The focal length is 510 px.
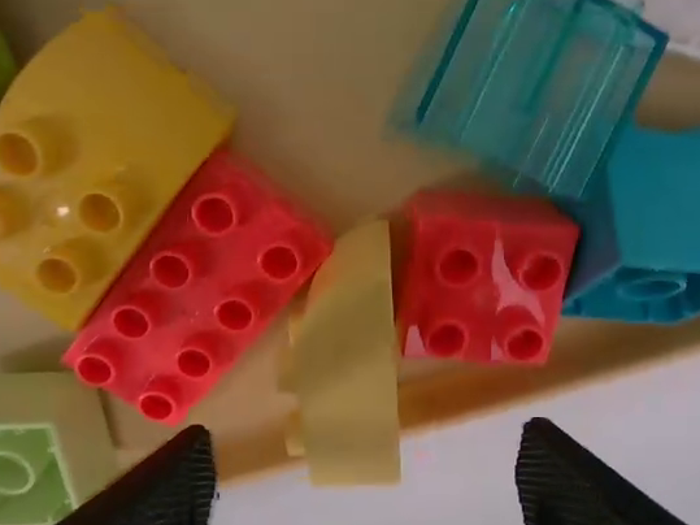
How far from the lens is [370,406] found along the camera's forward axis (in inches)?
3.95

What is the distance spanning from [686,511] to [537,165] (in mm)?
135

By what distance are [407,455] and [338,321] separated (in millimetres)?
70

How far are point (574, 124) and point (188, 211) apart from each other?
7.7 centimetres

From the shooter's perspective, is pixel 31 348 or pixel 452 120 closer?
pixel 452 120

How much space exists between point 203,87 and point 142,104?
0.01 meters

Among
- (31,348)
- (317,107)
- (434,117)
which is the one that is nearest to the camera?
(434,117)

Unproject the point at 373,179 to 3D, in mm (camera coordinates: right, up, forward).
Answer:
(5, 19, 115)

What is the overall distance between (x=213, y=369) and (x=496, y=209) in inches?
2.90

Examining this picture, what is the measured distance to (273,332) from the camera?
5.12 inches

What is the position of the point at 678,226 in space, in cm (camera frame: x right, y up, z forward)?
(6.2, 0.7, 9.3)

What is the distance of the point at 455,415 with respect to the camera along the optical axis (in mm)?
129

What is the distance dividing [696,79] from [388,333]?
8.5 cm

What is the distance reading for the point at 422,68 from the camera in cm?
10.6

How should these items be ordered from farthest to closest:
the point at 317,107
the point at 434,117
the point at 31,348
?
the point at 31,348 > the point at 317,107 > the point at 434,117

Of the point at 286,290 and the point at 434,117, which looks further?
the point at 286,290

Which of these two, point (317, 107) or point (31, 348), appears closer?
point (317, 107)

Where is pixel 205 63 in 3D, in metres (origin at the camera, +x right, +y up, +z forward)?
(-0.030, 0.042, 0.106)

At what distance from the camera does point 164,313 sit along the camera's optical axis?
11.6 cm

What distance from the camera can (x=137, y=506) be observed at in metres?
0.07

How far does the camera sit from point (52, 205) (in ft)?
0.32

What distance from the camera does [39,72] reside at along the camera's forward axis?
9.2 cm

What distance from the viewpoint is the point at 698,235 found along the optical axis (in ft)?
0.30
